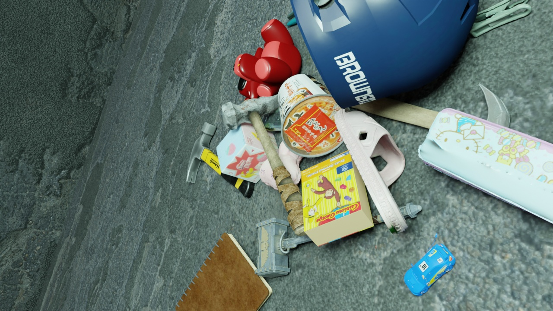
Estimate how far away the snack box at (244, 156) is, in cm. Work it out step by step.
Edge pixels: (246, 123), (247, 180)
Physical size ≈ 12.2 cm
Size in pixels = sqrt((247 - 246)^2 + (180 - 123)^2) = 57 px
Focal length ≈ 400 px
Distance from the camera = focal length * physical size / size in pixels = 400 * 12.2 / 57 = 85.6 cm
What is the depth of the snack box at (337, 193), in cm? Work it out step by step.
Edge pixels: (318, 163), (344, 237)
Physical size ≈ 11.9 cm
Size in pixels = sqrt((344 - 318)^2 + (237 - 163)^2) = 78 px
Distance from the camera = focal length * physical size / size in pixels = 400 * 11.9 / 78 = 61.0 cm
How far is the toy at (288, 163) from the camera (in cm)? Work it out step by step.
Edge pixels: (299, 155), (274, 188)
Physical size ≈ 8.1 cm
Size in pixels = sqrt((299 - 274)^2 + (188 - 155)^2) = 41 px
Distance from the camera = focal length * physical size / size in pixels = 400 * 8.1 / 41 = 79.0 cm
